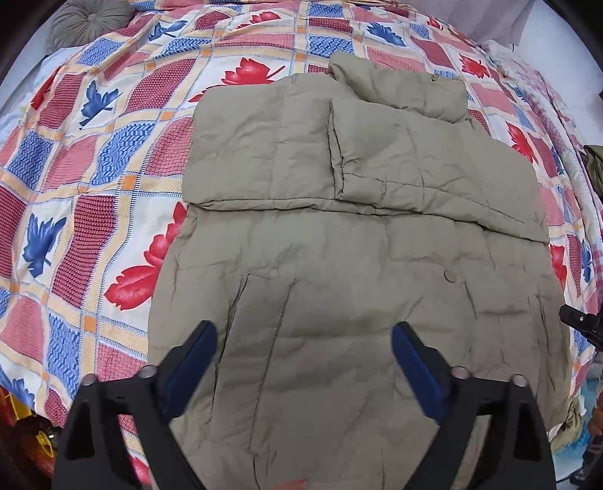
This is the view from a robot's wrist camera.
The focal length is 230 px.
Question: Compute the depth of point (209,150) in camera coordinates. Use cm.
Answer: Close to 21.3 cm.

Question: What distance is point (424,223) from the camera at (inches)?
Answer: It's roughly 8.6 in from the lens.

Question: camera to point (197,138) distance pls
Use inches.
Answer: Depth: 8.5 in.

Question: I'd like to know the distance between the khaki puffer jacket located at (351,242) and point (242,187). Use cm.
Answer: About 11.0 cm apart.

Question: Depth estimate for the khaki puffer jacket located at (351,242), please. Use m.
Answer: About 0.200 m from the camera.

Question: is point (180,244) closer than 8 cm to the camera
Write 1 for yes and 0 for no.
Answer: 0

